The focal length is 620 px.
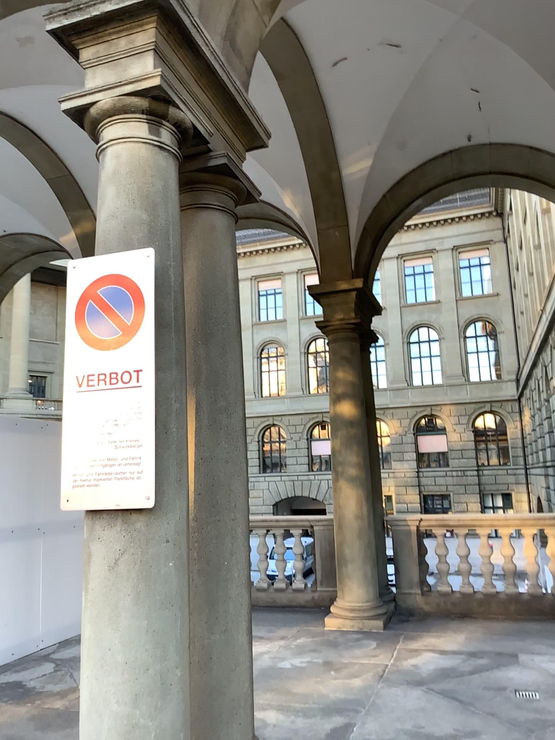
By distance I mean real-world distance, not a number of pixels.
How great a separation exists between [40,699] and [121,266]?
3.30 m

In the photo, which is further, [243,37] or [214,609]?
[243,37]

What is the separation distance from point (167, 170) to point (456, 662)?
4.02 m

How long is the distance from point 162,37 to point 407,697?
13.4ft

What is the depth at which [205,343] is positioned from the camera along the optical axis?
3098mm

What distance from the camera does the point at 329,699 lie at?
4.08m

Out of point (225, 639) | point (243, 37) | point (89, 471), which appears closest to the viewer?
point (89, 471)

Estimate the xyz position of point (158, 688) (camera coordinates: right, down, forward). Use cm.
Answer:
(-42, 117, 222)

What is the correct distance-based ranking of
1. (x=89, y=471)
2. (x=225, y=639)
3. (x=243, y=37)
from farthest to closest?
(x=243, y=37)
(x=225, y=639)
(x=89, y=471)

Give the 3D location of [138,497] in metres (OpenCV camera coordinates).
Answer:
(-0.51, 0.51, 2.30)

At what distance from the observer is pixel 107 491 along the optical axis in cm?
230

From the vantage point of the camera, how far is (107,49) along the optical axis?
2.71 meters

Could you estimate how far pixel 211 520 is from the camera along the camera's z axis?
2.95 meters

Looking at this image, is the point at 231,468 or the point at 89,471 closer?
the point at 89,471

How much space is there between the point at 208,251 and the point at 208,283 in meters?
0.17

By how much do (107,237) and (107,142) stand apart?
0.45 metres

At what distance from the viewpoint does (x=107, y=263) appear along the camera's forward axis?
2.51 metres

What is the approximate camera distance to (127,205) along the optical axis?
2596mm

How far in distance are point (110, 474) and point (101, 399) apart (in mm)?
288

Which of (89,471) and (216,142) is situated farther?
(216,142)

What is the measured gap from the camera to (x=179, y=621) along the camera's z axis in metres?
2.38

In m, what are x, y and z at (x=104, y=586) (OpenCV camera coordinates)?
(-0.64, 0.83, 2.28)

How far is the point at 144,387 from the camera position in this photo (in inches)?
94.2
